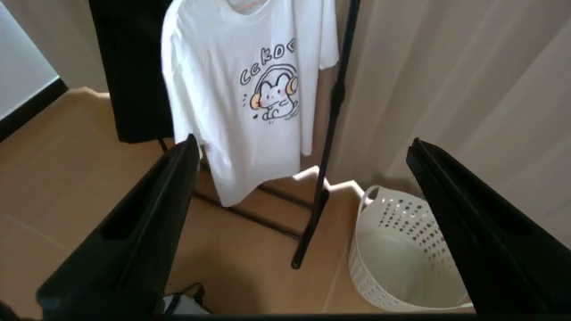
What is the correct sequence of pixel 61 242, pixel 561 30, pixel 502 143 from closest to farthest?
pixel 561 30
pixel 502 143
pixel 61 242

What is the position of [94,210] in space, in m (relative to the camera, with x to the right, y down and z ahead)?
(-0.871, 0.234, 1.320)

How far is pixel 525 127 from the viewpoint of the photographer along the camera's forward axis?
787mm

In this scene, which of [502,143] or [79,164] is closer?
[502,143]

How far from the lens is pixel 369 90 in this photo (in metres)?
0.947

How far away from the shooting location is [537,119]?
753 mm

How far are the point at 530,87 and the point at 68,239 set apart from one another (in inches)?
68.08

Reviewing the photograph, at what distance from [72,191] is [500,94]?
1.733m

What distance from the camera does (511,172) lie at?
0.910 meters

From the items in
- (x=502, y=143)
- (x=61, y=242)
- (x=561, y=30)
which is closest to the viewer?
(x=561, y=30)

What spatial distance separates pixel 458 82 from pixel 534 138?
0.266m

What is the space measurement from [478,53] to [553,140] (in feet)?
1.062

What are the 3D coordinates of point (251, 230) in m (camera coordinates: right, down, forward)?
(-0.142, 0.314, 1.293)

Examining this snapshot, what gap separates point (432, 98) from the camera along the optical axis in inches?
34.13

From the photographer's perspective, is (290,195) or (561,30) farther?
(290,195)

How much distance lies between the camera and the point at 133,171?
1.431 m

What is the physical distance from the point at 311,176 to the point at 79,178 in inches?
45.07

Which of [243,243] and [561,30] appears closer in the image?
[561,30]

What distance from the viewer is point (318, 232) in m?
1.293

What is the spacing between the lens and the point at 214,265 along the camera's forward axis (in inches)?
47.44

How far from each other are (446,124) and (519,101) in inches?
7.82

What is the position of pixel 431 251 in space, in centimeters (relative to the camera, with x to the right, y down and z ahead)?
(57.9, 35.7, 111.6)

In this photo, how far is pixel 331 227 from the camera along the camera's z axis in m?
1.312
